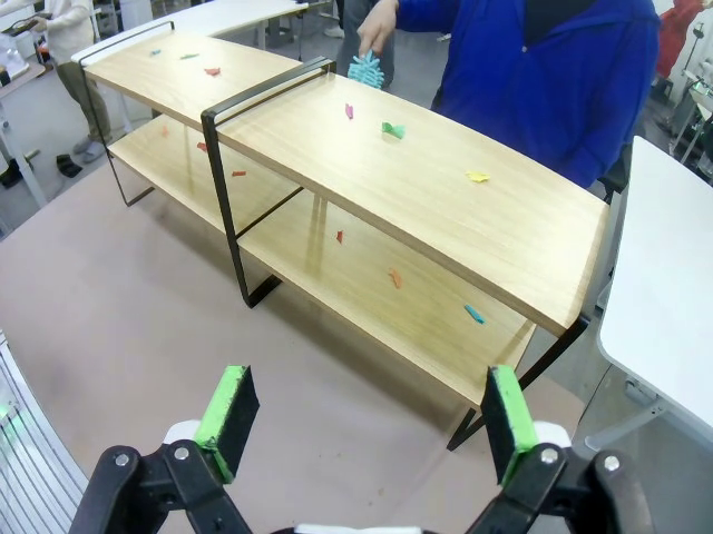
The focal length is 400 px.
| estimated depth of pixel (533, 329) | 49.1 centimetres |
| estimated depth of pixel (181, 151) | 66.6 centimetres |
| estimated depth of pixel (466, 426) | 54.8 centimetres |
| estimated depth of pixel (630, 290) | 79.2 centimetres |
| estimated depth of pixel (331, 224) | 57.7 centimetres |
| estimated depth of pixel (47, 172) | 203.0 centimetres |
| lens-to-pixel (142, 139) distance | 68.7 centimetres |
